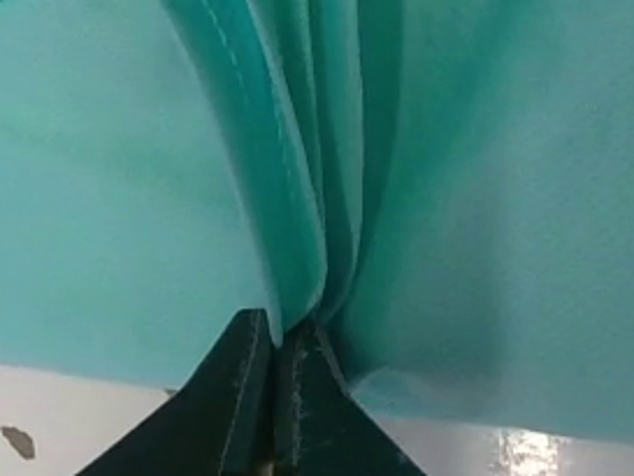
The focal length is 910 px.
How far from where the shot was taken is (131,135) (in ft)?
0.603

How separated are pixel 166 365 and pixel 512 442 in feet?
0.245

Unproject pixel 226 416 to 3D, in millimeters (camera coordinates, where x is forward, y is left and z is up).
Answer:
(99, 10, -19)

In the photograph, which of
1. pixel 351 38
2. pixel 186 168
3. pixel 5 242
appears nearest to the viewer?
pixel 351 38

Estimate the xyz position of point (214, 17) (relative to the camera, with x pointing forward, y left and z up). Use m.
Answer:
(0.163, 0.019, 0.040)

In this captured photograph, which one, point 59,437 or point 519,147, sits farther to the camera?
point 59,437

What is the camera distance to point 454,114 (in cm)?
16.3

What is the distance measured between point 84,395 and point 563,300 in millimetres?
110

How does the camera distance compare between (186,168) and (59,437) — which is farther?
(59,437)

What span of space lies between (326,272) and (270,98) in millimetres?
34

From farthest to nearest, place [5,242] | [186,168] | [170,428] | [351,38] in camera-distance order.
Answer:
[5,242]
[186,168]
[351,38]
[170,428]

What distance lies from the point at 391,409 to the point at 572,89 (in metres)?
0.072

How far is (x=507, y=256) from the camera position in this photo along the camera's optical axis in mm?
166

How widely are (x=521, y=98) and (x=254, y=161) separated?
0.049m

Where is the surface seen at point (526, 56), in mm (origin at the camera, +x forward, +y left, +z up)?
(156, -36, 32)

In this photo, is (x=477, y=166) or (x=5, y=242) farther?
(x=5, y=242)

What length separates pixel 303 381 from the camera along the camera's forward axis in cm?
11.1

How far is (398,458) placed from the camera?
0.089m

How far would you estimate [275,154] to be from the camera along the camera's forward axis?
166mm

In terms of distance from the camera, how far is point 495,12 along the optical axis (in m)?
0.156

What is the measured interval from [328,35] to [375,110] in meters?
0.017

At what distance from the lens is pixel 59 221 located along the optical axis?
197 mm

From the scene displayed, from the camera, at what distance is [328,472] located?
8.5cm
